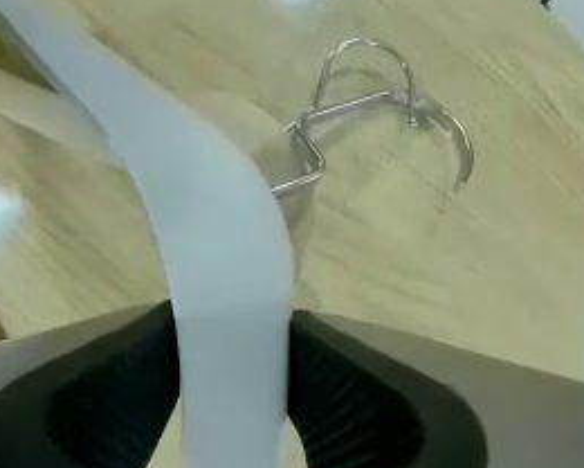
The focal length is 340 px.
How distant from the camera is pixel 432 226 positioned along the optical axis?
279 mm

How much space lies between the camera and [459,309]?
11.12 inches

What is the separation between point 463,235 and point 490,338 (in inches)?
3.69

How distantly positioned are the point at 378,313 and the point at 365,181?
0.102 m

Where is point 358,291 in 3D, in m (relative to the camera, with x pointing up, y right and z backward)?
(-0.044, 0.050, -0.267)

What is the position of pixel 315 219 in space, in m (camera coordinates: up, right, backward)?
(0.011, 0.018, -0.263)

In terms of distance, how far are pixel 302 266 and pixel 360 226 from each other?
0.179ft

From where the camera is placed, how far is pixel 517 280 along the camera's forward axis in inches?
11.54

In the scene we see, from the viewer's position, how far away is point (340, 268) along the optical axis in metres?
0.265

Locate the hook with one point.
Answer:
[382, 93]

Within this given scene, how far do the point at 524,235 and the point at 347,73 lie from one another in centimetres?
21.7

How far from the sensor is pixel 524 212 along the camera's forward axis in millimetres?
296

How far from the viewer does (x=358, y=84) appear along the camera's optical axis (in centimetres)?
27.1

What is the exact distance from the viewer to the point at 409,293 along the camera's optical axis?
0.275 meters

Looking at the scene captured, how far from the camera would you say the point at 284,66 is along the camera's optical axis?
25.9 centimetres
